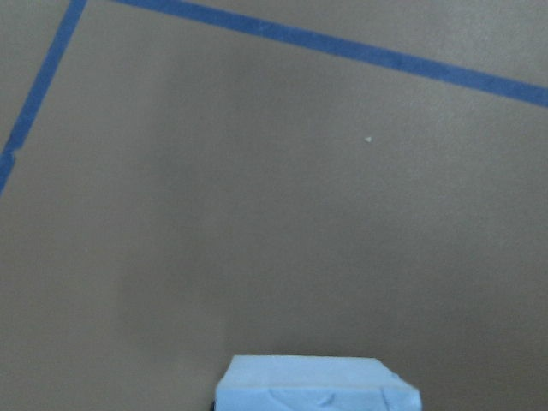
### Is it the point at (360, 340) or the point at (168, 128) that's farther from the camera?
The point at (168, 128)

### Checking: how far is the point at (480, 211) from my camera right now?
Approximately 7.4 in

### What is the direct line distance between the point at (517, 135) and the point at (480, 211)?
Approximately 1.7 in

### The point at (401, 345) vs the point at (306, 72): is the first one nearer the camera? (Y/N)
Y

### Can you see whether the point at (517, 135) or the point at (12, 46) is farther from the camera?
The point at (12, 46)

